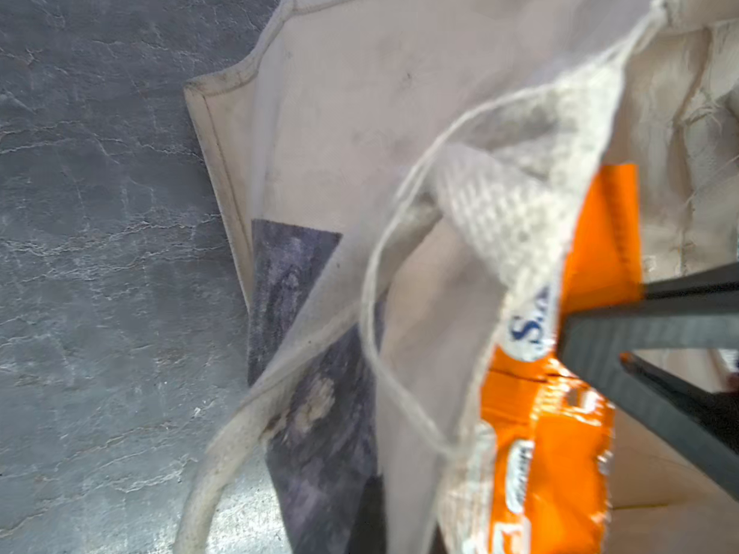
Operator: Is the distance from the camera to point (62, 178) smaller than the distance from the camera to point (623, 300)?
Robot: No
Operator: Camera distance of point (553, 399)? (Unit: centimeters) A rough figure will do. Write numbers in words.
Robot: Twelve centimetres
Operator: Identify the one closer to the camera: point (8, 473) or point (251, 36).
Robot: Point (8, 473)
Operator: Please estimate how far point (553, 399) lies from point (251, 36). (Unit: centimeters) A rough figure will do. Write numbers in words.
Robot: Thirty-three centimetres
